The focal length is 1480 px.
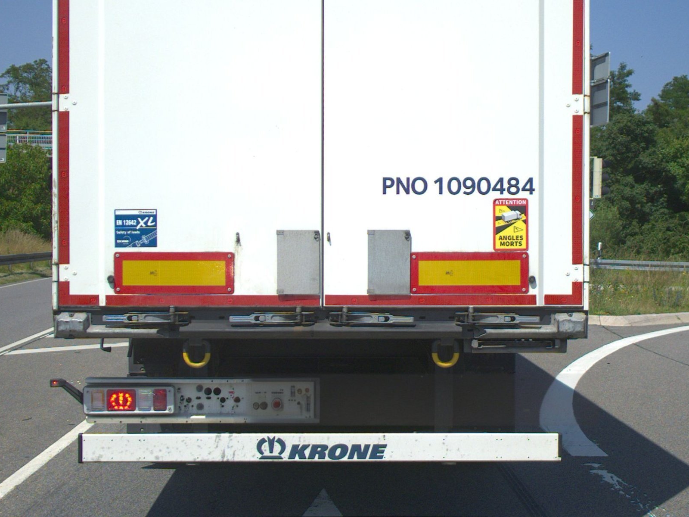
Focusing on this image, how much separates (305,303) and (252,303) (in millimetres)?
248

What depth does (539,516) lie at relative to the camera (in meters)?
7.68

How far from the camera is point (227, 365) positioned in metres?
8.72

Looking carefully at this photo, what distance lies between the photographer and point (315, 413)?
7.28m

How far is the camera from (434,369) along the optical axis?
9.42 m

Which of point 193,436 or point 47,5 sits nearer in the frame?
point 47,5

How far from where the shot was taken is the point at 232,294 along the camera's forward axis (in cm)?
701

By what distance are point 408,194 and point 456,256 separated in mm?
402

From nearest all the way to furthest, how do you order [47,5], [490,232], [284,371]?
1. [47,5]
2. [490,232]
3. [284,371]

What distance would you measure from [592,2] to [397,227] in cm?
143

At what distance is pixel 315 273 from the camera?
723cm

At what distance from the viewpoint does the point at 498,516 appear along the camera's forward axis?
7.63 m

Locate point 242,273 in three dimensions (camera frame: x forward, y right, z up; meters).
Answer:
(7.01, -0.48, -0.07)

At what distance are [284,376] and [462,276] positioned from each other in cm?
330

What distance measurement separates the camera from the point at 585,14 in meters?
7.09

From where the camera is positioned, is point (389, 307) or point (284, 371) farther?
point (284, 371)

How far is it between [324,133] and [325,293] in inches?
32.1

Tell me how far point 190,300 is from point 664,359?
12.0m

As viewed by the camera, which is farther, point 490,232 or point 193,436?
point 193,436

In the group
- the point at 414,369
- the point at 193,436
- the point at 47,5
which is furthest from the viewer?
the point at 414,369

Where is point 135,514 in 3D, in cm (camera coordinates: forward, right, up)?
(774, -109, -133)

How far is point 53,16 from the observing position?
272 inches

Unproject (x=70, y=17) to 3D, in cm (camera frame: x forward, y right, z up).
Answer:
(694, -128, 112)
